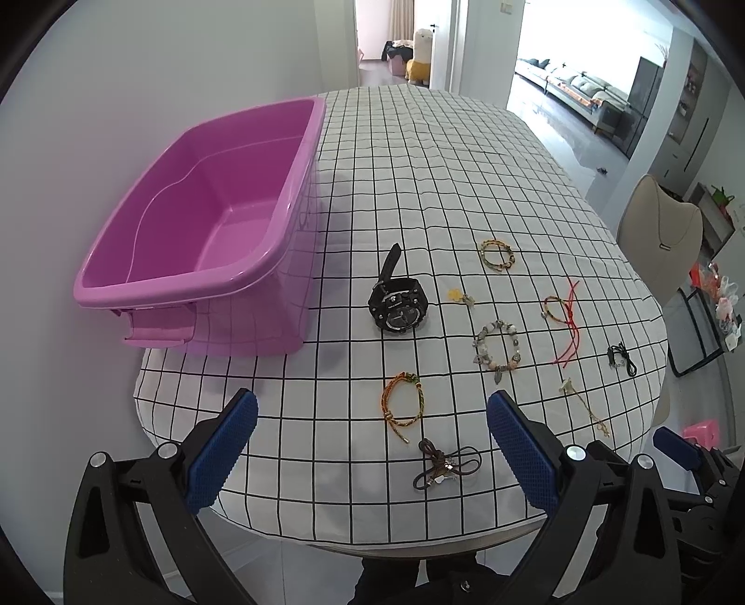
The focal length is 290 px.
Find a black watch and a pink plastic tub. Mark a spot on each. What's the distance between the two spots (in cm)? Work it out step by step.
Black watch: at (396, 303), depth ≈ 29.5 cm
Pink plastic tub: at (203, 255), depth ≈ 40.3 cm
Difference in the image plane ≈ 31.3 cm
Depth difference = 40.3 - 29.5 = 10.8 cm
Distance = √(difference in the image plane² + depth difference²) = √(31.3² + 10.8²) = 33.1 cm
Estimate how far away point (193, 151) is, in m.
0.346
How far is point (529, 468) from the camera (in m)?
0.072
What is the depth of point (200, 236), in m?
0.399
